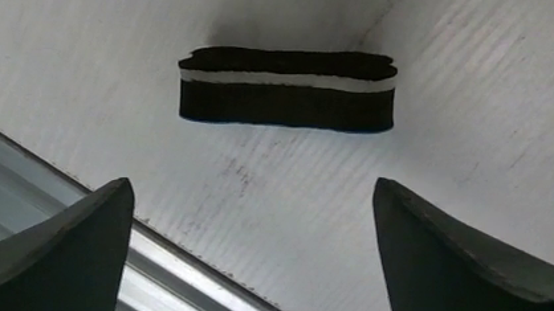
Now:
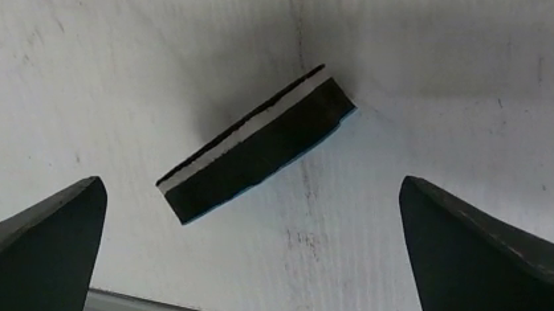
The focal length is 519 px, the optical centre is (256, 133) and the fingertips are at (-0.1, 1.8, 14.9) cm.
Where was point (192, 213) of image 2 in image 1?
[198, 115]
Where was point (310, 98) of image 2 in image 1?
[379, 95]
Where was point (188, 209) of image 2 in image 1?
[197, 109]
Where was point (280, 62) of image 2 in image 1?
[345, 24]
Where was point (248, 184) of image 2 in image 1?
[278, 123]
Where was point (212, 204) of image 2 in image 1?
[226, 119]
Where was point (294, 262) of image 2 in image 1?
[217, 187]
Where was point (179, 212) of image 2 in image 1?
[185, 105]
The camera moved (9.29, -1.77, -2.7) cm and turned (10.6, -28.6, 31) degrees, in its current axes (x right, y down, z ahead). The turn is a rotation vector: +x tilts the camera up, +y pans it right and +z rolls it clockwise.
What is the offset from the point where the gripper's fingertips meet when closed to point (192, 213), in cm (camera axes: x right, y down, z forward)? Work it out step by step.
Match in image 1: (198, 115)
Lens distortion: small
Corrected for the turn = (198, 115) rotated by (-10.6, 28.6, -31) degrees = (483, 172)
Parallax in x = 483 - 192 = 291 px
Pixels from centre = 483 - 256 = 227 px
Depth = (focal length · move right - pixels from centre · move ahead) / parallax = (519 · 9.29 - 227 · (-2.7)) / 291 = (4821.51 - (-612.9)) / 291 = 5434.41 / 291 = 18.7 cm
Right of the camera = (x - centre x) · depth / focal length = (192 - 256) · 18.7 / 519 = -2.3 cm
Down from the camera = (y - centre y) · depth / focal length = (213 - 133) · 18.7 / 519 = 2.9 cm
From the fingertips = (right, down, depth) - fingertips = (-2.3, 2.9, 18.7) - (-0.1, 1.8, 14.9) = (-2.2, 1.1, 3.8) cm
Between the fingers? no
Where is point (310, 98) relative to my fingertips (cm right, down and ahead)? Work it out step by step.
Match in image 1: (379, 95)
Lens distortion: small
Corrected for the turn = (379, 95) rotated by (-10.6, 28.6, -31) degrees = (678, 35)
Parallax in x = 678 - 310 = 368 px
Pixels from centre = 678 - 256 = 422 px
Depth = (focal length · move right - pixels from centre · move ahead) / parallax = (519 · 9.29 - 422 · (-2.7)) / 368 = (4821.51 - (-1139.4)) / 368 = 5960.91 / 368 = 16.2 cm
Right of the camera = (x - centre x) · depth / focal length = (310 - 256) · 16.2 / 519 = 1.7 cm
Down from the camera = (y - centre y) · depth / focal length = (98 - 133) · 16.2 / 519 = -1.1 cm
From the fingertips = (right, down, depth) - fingertips = (1.7, -1.1, 16.2) - (-0.1, 1.8, 14.9) = (1.8, -2.9, 1.3) cm
Between the fingers? no
